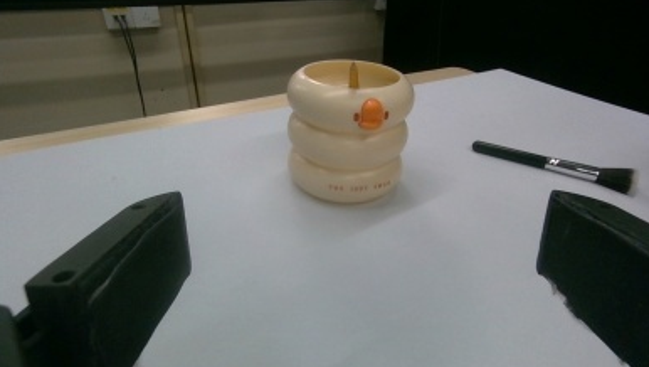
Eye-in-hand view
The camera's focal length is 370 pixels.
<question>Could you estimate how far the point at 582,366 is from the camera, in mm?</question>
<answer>around 195 millimetres</answer>
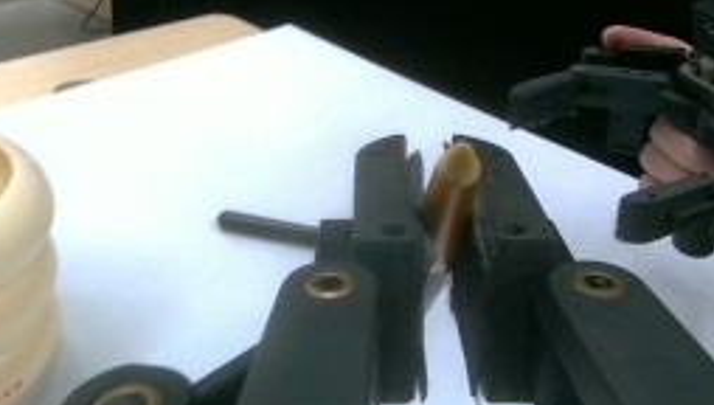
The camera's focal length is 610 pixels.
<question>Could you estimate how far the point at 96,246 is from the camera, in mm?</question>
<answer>around 352 millimetres</answer>
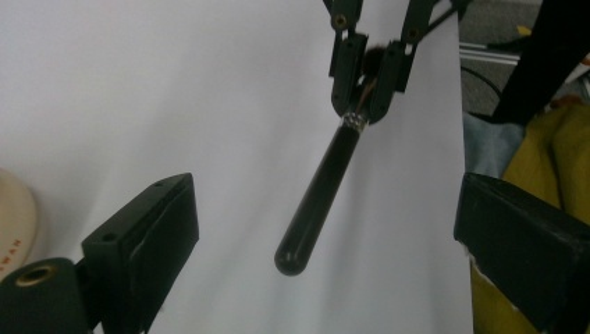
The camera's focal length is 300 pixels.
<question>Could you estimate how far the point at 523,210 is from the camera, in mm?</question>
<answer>around 70 millimetres</answer>
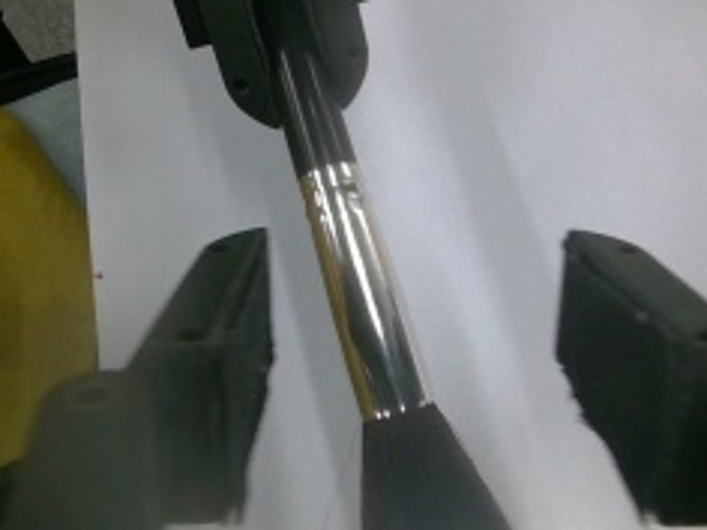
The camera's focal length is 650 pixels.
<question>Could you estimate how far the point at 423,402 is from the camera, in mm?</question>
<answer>around 111 millimetres</answer>
